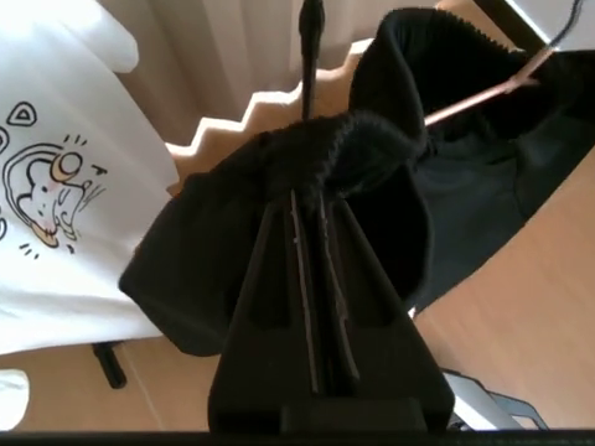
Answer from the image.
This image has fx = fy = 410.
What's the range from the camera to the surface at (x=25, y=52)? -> 446 mm
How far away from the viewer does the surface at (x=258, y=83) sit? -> 1302 mm
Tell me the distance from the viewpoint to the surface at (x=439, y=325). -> 1185 mm
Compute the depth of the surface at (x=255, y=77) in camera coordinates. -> 1263 mm
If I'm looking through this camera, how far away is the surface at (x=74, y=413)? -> 1113 mm
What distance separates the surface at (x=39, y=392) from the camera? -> 1128 mm
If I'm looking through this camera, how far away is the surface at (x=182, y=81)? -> 1103 mm
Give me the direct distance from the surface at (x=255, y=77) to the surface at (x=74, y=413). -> 1143 mm
